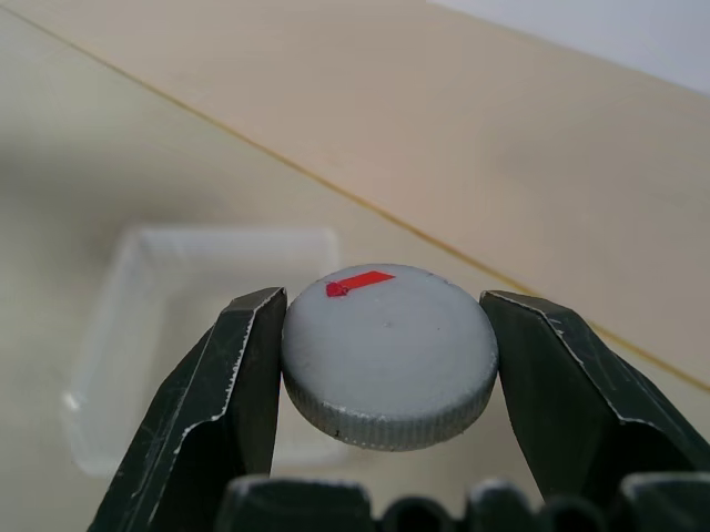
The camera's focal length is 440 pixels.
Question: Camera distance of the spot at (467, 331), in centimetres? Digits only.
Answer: 9.2

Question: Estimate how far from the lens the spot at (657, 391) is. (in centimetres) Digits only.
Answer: 6.3

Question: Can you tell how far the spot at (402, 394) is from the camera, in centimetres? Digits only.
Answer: 8.0

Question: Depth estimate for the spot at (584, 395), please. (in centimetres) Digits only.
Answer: 6.3

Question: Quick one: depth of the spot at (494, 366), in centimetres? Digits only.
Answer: 8.6

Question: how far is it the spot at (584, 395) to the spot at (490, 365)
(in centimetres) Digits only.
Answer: 2.3

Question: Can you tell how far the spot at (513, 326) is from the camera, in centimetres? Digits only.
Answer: 8.6

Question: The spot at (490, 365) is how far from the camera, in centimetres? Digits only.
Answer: 8.5

